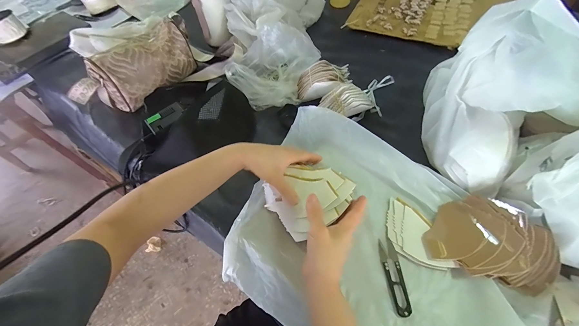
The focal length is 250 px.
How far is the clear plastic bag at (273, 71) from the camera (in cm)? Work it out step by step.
Endpoints: (309, 37), (248, 101)
True size ≈ 21.1 cm
Apparent size = √((309 − 248)² + (101 − 37)²) = 88 px
Distance from the camera = focal length × true size ÷ apparent size = 250 × 21.1 ÷ 88 = 59.9 cm
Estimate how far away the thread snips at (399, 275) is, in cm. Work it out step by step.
Endpoints: (381, 241), (401, 317)
True size ≈ 11.2 cm
Apparent size = √((401 − 381)² + (317 − 241)²) = 79 px
Distance from the camera = focal length × true size ÷ apparent size = 250 × 11.2 ÷ 79 = 35.4 cm
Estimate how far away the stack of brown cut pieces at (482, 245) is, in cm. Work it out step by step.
Endpoints: (435, 215), (559, 271)
True size ≈ 19.3 cm
Apparent size = √((559 − 435)² + (271 − 215)²) = 136 px
Distance from the camera = focal length × true size ÷ apparent size = 250 × 19.3 ÷ 136 = 35.5 cm
